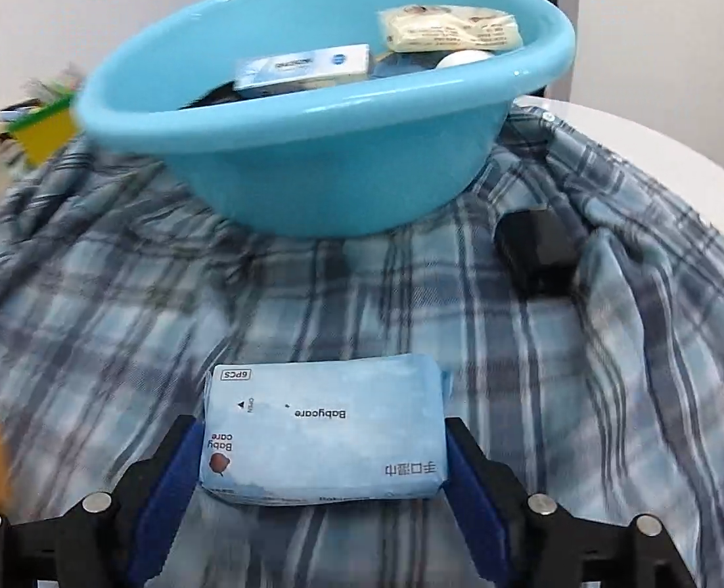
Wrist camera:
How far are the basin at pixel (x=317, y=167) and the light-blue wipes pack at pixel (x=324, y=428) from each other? 10.7 cm
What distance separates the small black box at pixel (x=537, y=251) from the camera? 17.9 cm
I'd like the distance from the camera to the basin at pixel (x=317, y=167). 16.4 cm
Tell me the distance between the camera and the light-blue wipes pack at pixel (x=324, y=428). 10.8 cm
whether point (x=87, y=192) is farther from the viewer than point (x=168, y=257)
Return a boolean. true
